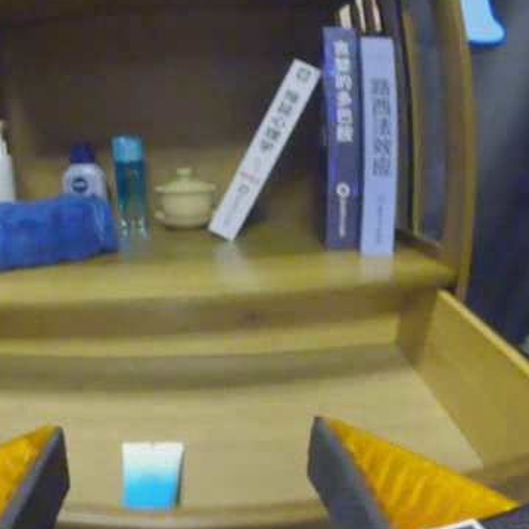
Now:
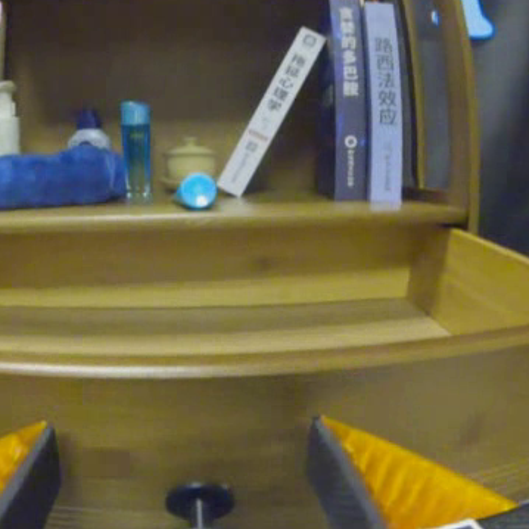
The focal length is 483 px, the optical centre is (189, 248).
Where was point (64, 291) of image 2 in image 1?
[63, 340]
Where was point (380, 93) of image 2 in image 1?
[375, 141]
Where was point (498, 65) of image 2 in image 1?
[508, 71]
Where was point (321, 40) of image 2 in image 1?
[316, 75]
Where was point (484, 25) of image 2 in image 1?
[493, 29]
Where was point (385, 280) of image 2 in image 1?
[374, 328]
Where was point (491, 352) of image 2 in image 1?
hidden
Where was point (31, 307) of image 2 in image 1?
[34, 355]
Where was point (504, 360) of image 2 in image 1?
hidden
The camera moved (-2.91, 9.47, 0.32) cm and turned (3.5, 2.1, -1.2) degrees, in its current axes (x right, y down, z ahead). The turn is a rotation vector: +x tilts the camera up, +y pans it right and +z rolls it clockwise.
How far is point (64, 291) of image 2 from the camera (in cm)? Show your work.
Same point in image 1: (63, 340)
Lens distortion: too large to triangulate
Depth ≈ 50.4 cm
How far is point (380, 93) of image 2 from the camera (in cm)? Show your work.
Same point in image 1: (375, 141)
Lens distortion: too large to triangulate
Depth ≈ 45.3 cm
